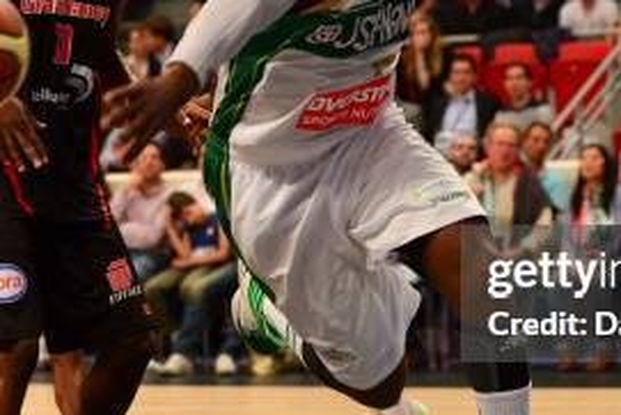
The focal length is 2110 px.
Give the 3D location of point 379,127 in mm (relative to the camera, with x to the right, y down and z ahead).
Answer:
(181, -212, 5569)

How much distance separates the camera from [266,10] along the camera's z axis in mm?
4564

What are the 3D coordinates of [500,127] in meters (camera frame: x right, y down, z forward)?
(1.10, -0.46, 12.23)

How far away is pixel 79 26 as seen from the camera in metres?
5.55

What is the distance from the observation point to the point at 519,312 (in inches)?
462

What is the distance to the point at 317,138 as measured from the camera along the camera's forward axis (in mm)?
5525

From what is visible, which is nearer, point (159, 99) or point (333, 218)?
point (159, 99)

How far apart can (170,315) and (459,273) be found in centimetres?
816

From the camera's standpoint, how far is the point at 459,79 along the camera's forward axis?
533 inches

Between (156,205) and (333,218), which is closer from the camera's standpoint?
(333,218)

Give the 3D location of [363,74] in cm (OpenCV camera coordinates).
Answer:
(14, -34, 545)

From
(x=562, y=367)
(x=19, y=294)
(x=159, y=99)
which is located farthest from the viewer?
(x=562, y=367)

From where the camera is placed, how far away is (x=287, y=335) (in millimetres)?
6169

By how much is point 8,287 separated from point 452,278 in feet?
3.60

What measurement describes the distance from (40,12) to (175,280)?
25.6ft

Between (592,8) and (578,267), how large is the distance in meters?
3.20

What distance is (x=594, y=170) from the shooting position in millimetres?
12138

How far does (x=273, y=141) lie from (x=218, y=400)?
5.37 m

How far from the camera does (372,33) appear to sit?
529 cm

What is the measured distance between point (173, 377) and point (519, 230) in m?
2.32

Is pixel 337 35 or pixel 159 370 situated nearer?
pixel 337 35

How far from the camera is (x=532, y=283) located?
11.8 meters

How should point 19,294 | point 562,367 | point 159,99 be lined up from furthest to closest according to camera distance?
1. point 562,367
2. point 19,294
3. point 159,99
